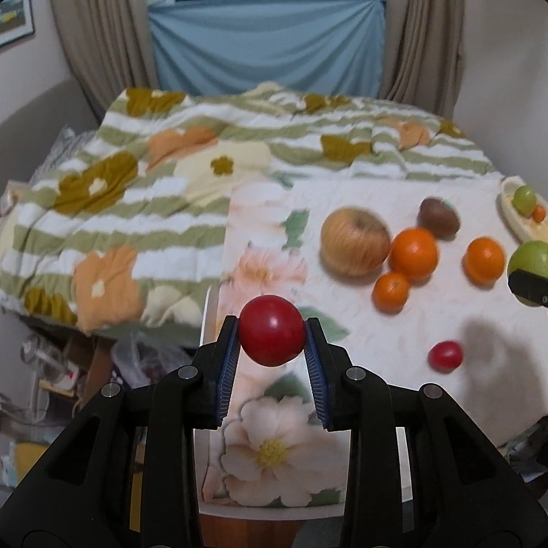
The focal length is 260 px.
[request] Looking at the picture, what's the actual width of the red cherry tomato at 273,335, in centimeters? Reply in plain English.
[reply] Approximately 2.9 cm.
